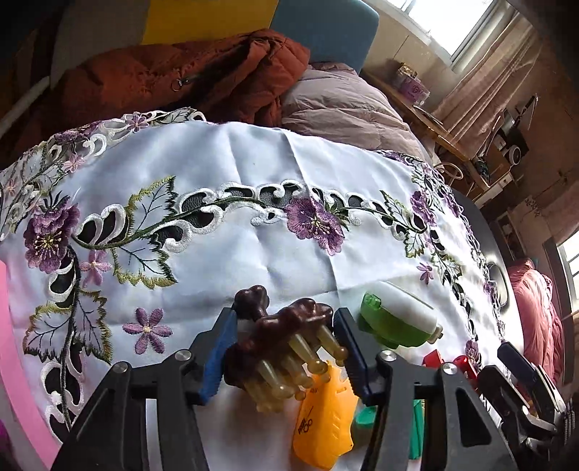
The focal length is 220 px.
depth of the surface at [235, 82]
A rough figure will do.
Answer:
32 centimeters
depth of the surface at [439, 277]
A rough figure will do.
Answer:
23 centimeters
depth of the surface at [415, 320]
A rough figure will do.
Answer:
13 centimeters
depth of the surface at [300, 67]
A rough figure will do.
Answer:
38 centimeters
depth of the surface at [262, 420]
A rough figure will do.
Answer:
11 centimeters
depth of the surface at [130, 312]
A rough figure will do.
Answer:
10 centimeters
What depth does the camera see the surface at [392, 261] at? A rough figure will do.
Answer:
21 centimeters
